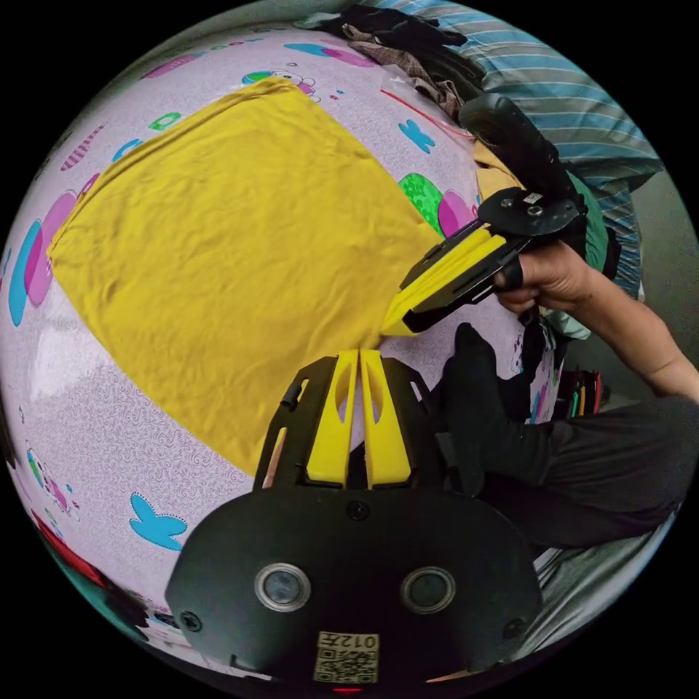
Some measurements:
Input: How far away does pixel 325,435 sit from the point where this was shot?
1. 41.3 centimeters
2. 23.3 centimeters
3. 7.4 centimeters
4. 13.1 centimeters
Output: 3
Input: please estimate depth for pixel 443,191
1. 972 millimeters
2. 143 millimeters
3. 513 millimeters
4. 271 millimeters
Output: 4
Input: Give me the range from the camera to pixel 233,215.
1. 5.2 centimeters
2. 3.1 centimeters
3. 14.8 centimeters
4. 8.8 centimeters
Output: 3
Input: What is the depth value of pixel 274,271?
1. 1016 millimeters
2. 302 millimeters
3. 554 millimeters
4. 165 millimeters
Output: 4
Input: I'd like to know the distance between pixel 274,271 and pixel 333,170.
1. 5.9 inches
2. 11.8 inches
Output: 1
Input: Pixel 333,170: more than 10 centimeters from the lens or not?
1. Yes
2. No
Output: 1
